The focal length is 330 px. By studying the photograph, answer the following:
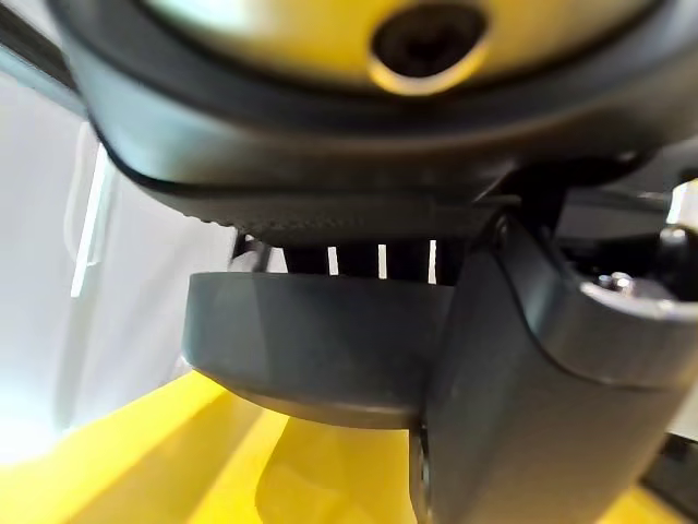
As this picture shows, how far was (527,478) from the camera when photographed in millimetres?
65

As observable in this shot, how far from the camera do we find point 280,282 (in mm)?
104

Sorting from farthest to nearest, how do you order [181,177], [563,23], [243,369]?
[243,369]
[181,177]
[563,23]

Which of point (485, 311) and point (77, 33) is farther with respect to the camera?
point (485, 311)

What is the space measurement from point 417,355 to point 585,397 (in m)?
0.045

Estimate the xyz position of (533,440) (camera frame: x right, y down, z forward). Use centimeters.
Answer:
(3.2, 3.0, 6.0)

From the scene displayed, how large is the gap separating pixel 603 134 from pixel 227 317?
10.7 cm

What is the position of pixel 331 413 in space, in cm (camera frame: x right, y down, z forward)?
(-0.9, 4.0, 9.9)

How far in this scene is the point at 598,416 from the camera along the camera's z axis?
0.181 feet

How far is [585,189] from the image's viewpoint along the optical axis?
0.180 feet

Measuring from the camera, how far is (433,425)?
83 millimetres

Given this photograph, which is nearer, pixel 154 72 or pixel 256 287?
pixel 154 72

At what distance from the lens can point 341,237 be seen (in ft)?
0.272

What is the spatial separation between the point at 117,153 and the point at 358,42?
0.158ft

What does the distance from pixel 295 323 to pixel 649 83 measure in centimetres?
9.3

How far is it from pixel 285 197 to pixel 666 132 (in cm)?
6.2

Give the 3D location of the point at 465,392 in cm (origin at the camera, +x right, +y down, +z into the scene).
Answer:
(2.2, 2.4, 7.0)

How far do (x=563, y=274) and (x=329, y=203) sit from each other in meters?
0.043

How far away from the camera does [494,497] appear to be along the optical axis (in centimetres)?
6.9

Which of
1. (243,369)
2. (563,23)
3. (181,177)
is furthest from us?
(243,369)

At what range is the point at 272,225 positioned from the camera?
76mm

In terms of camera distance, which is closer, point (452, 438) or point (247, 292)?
point (452, 438)

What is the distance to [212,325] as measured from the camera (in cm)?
11.0
